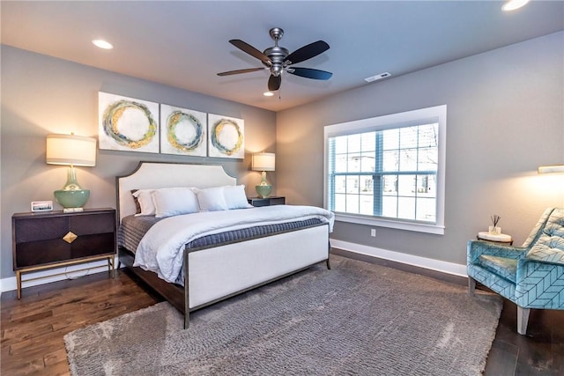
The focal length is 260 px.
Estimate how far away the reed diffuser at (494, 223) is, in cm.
293.0
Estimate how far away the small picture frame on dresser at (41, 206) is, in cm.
306.1
